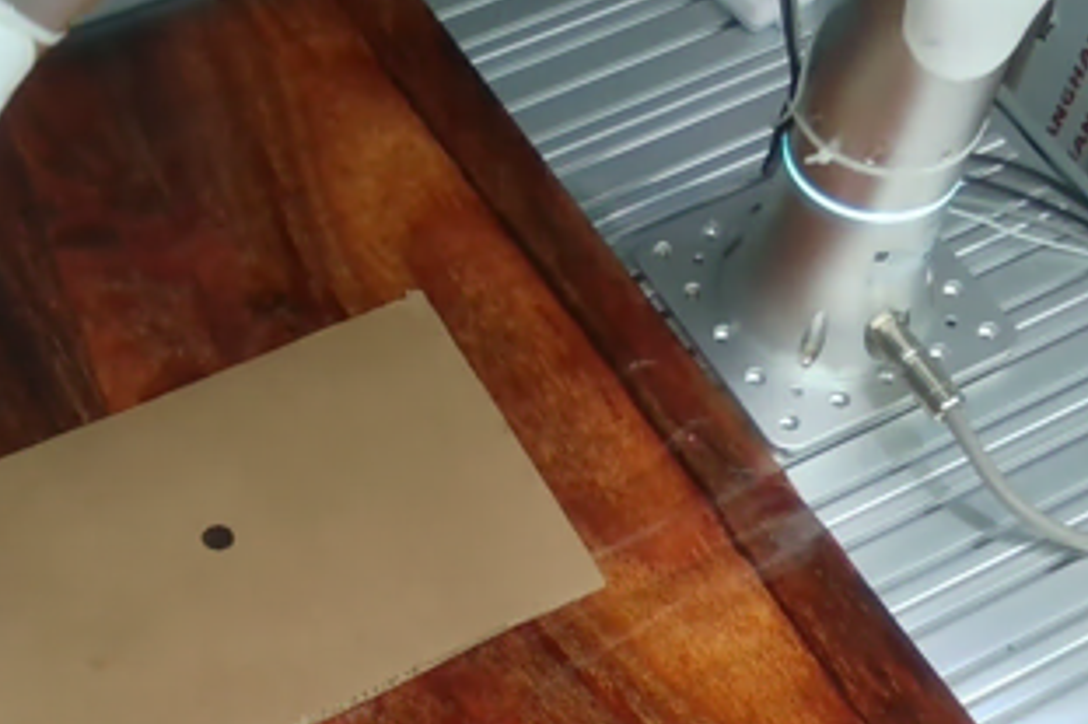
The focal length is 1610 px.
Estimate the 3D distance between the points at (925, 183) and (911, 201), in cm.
1.6
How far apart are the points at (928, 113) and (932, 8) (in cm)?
9.6
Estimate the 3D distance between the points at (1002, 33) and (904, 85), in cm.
6.2
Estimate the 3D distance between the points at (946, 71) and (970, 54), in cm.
1.7
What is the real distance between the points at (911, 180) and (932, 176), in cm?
1.6
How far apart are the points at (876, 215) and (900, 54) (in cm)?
13.8
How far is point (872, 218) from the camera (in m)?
1.081
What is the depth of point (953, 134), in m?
1.023
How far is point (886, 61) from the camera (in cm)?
97.0
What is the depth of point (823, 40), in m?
1.014
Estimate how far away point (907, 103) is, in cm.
98.9
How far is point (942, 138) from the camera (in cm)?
102.1
